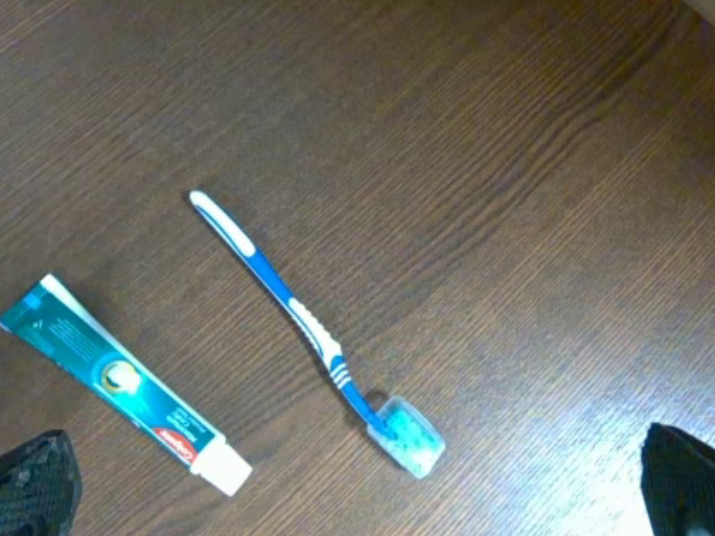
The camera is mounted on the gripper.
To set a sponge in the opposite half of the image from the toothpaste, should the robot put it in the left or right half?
right
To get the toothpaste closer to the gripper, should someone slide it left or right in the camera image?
right
